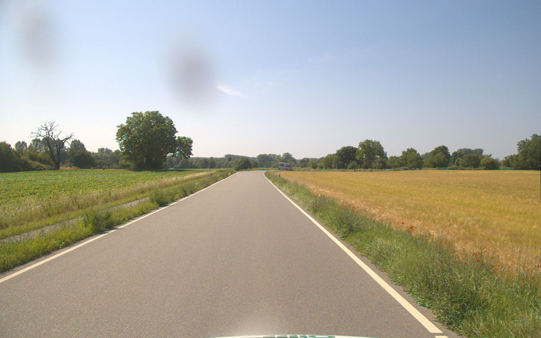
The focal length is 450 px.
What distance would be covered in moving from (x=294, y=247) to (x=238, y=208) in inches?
338

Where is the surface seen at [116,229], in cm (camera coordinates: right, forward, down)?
(-411, 1178, 156)

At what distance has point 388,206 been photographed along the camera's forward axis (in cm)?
1906

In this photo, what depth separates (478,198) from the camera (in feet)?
85.8

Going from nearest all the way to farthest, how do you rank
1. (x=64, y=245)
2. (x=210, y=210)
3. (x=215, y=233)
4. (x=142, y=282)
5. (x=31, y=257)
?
1. (x=142, y=282)
2. (x=31, y=257)
3. (x=64, y=245)
4. (x=215, y=233)
5. (x=210, y=210)

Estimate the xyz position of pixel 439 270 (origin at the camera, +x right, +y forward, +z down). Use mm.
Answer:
(1809, 5010, 1098)

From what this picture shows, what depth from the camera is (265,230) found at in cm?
1117

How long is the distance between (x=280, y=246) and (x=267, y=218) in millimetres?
4824

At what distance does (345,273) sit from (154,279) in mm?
2766

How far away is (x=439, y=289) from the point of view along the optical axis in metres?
4.76

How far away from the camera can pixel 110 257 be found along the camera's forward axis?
8.04 meters

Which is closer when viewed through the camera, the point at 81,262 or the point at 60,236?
the point at 81,262

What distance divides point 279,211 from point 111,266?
9.54 meters

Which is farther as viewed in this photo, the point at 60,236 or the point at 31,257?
the point at 60,236

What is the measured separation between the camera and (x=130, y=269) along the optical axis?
6.98 metres

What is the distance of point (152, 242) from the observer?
30.9 ft

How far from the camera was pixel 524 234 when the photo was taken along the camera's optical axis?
11191 mm

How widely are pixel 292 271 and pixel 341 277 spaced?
31.1 inches

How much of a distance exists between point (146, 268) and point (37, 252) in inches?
96.3

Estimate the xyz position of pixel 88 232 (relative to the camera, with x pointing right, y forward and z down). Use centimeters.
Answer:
(-434, 1058, 148)

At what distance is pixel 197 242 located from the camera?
935cm

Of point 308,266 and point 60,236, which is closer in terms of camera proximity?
point 308,266

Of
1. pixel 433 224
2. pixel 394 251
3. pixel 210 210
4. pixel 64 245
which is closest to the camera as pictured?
pixel 394 251
